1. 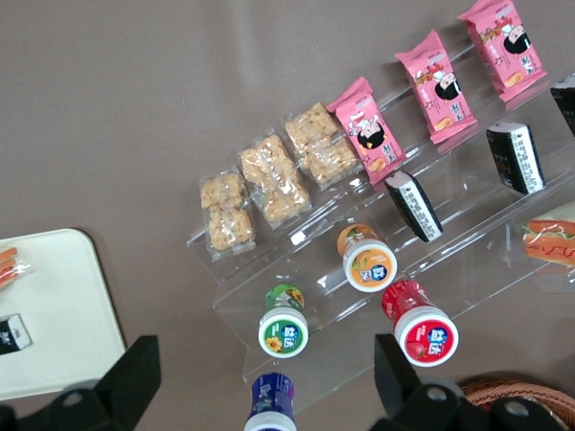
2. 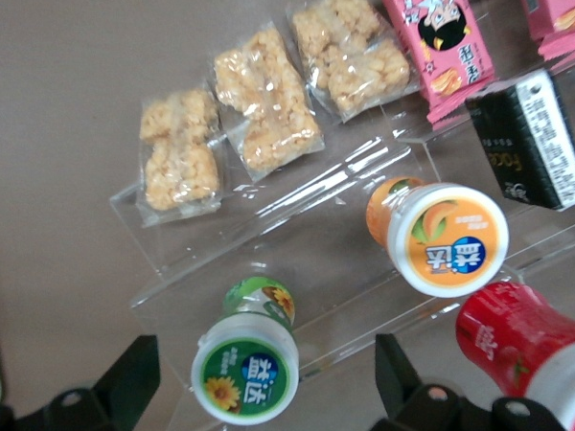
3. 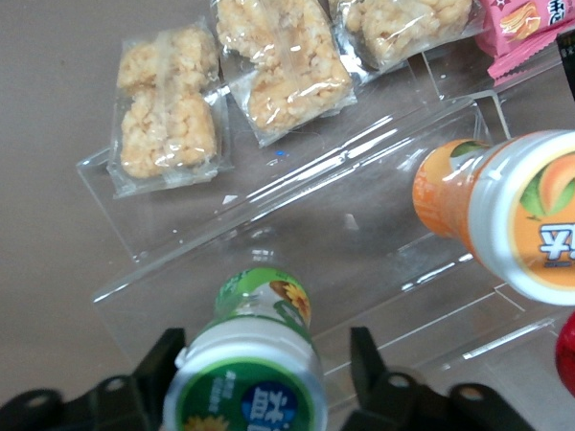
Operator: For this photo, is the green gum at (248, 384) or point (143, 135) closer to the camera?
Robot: the green gum at (248, 384)
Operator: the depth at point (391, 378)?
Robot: 4.1 inches
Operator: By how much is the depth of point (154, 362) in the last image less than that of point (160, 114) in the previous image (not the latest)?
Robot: 7.5 inches
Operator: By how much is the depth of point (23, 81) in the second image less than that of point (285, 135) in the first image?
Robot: 7.4 inches
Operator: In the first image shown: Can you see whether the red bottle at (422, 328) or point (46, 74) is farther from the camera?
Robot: point (46, 74)
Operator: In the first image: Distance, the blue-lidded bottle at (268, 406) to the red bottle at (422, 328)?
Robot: 7.1 inches
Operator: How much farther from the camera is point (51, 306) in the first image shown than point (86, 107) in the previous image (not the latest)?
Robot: 10.0 inches
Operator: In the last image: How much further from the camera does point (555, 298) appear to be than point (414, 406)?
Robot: 0.9 inches
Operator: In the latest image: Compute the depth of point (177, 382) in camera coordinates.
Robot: 4.7 inches
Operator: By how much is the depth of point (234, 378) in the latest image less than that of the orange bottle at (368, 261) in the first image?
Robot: 10.6 inches
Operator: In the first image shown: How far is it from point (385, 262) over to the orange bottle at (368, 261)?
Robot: 0.7 inches
